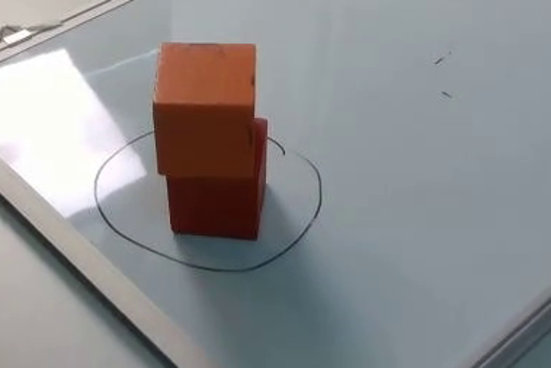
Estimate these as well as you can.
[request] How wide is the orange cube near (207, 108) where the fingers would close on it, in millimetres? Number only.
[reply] 49
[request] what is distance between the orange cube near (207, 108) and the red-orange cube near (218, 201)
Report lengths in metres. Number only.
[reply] 0.067
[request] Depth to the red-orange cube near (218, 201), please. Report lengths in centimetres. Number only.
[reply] 48.2
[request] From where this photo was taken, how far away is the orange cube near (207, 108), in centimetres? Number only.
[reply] 43.1
